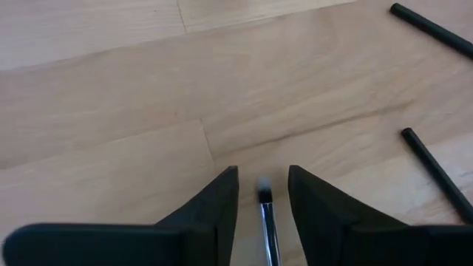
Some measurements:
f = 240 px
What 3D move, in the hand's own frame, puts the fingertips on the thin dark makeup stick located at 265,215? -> Roughly 0.002 m right, 0.014 m down and 0.011 m back.
